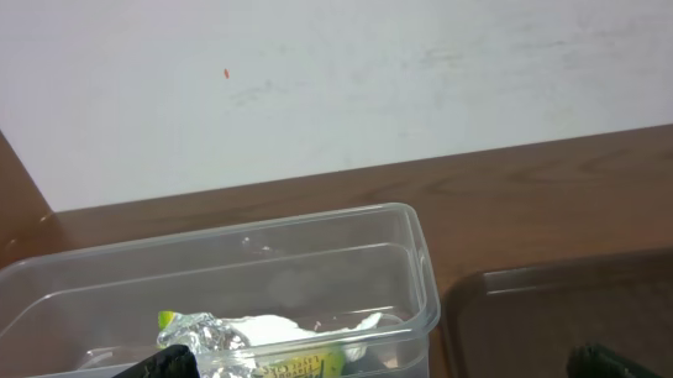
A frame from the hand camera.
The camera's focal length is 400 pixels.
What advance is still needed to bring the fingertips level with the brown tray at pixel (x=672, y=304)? 0.175m.
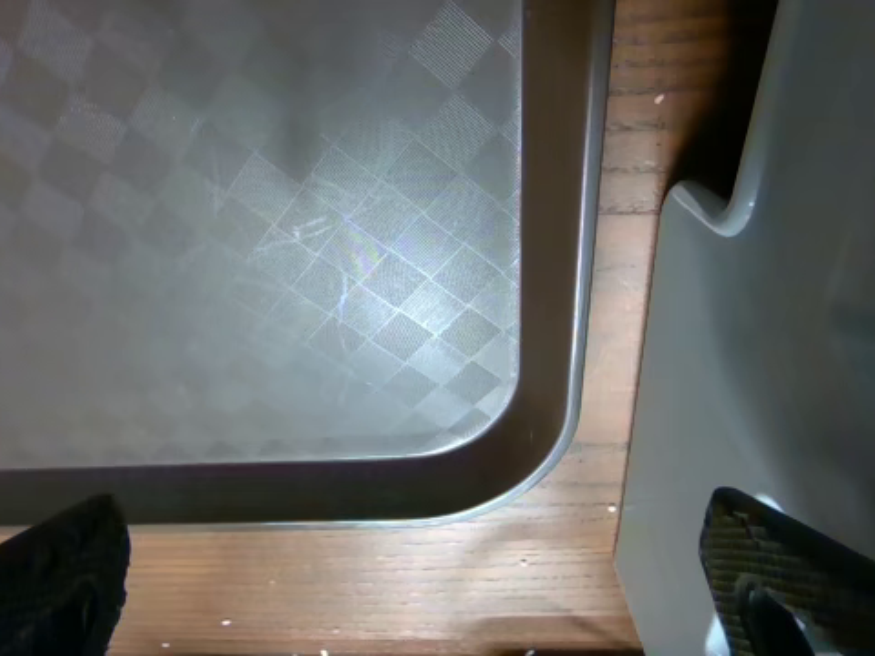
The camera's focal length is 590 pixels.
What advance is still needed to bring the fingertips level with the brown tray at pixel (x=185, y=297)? 0.068m.
